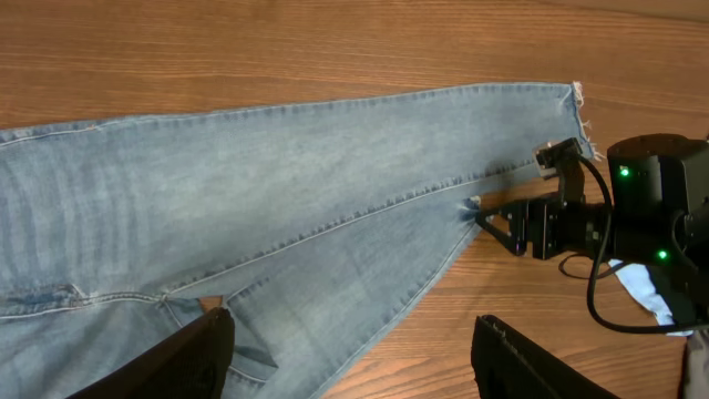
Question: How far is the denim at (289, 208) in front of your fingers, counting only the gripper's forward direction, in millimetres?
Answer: 344 mm or so.

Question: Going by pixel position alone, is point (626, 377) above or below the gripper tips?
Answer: In the photo, point (626, 377) is below the gripper tips.

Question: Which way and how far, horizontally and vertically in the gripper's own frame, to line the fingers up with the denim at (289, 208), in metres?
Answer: The gripper should go 0.09 m left and 0.14 m down.

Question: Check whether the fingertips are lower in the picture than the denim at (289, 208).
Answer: Yes.

